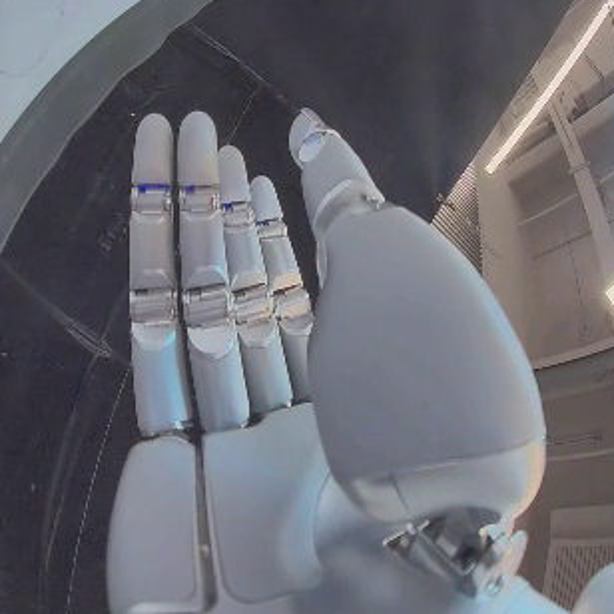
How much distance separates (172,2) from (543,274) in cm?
291.4

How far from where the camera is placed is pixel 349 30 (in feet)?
2.411

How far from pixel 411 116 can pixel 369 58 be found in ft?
0.927

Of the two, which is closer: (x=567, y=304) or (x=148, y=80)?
(x=148, y=80)

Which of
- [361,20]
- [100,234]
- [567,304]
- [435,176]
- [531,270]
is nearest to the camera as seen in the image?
[100,234]

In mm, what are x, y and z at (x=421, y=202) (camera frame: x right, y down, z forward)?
(577, -412, 1221)

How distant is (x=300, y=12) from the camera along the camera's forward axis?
0.688 meters

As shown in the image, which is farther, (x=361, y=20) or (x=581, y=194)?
(x=581, y=194)

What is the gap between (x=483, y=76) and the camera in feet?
2.674

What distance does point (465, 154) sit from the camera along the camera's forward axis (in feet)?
3.500

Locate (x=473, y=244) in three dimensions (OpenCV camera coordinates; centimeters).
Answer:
(112.1, -30.6, 156.4)

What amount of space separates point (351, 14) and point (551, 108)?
8.775 feet

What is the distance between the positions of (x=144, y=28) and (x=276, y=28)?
0.730m

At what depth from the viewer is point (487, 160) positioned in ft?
6.532

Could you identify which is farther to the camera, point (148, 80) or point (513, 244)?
point (513, 244)

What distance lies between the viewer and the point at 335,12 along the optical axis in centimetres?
69.2

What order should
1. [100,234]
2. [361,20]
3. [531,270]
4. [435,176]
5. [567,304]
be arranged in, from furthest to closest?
[531,270] > [567,304] > [435,176] > [361,20] > [100,234]

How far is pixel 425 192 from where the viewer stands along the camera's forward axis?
3.904ft

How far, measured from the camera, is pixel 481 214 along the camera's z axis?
1707 millimetres

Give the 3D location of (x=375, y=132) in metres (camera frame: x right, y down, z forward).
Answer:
(0.282, -0.580, 0.989)

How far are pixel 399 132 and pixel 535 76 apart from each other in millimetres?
2812

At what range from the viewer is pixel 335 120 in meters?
0.926

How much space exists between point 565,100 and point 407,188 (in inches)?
112.13
